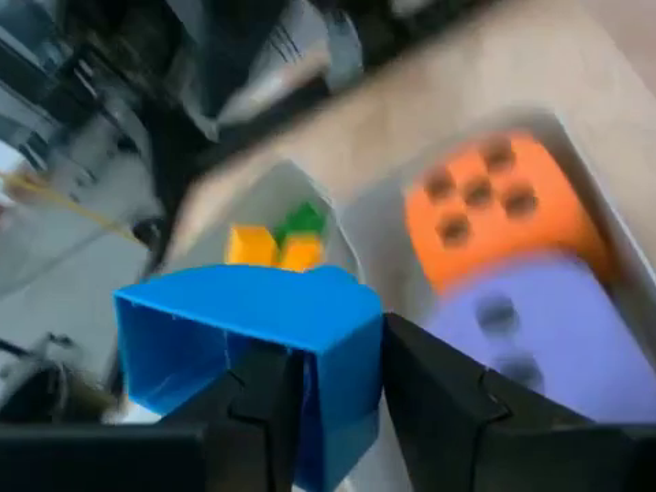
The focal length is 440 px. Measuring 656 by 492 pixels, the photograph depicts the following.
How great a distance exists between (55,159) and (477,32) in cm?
513.0

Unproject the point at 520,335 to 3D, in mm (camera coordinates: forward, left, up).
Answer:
(183, -77, -36)

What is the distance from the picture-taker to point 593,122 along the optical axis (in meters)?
0.322

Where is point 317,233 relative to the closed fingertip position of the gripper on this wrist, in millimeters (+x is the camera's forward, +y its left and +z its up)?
(258, 11, 31)

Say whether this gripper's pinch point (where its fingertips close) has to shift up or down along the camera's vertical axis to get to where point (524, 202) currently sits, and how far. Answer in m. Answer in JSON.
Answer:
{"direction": "up", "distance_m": 0.041}

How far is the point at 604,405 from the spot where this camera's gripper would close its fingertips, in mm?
106

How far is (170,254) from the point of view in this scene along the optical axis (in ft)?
1.973

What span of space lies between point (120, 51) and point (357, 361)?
0.821 feet

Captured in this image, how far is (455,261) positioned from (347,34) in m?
0.425

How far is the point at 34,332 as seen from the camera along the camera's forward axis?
3193 mm

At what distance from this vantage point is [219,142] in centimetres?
67.7

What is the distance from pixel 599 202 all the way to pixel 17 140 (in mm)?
5439

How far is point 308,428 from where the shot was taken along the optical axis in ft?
0.287

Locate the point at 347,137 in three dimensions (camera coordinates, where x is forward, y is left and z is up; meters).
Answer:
(0.501, -0.021, 0.122)

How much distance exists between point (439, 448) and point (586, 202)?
7.55 inches

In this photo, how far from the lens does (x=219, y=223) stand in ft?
1.323

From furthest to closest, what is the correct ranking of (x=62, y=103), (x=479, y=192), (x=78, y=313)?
(x=62, y=103) > (x=78, y=313) > (x=479, y=192)

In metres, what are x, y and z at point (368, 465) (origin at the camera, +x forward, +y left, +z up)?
(0.205, -0.018, -0.101)

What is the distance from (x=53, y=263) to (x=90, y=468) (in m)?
4.613

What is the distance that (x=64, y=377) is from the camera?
330mm

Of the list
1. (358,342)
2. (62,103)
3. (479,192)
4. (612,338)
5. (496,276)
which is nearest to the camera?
(358,342)

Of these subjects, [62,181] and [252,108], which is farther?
[62,181]

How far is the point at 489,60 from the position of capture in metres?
0.429

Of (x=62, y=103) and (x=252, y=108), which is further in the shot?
(x=62, y=103)

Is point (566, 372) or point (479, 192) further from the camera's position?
point (479, 192)

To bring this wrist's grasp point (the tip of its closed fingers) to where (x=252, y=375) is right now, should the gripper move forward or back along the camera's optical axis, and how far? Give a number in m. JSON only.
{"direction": "back", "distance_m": 0.039}

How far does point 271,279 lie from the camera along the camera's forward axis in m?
0.109
